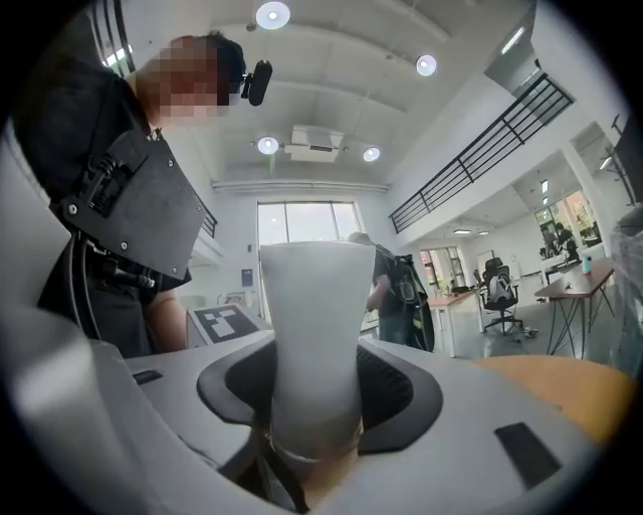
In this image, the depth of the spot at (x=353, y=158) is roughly 21 feet.
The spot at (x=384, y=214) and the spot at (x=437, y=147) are 13 feet apart.
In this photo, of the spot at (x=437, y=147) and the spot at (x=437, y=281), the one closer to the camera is the spot at (x=437, y=147).
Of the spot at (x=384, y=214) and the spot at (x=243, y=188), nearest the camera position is the spot at (x=243, y=188).
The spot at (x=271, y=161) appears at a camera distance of 17 feet.
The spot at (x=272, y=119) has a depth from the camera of 14 feet.
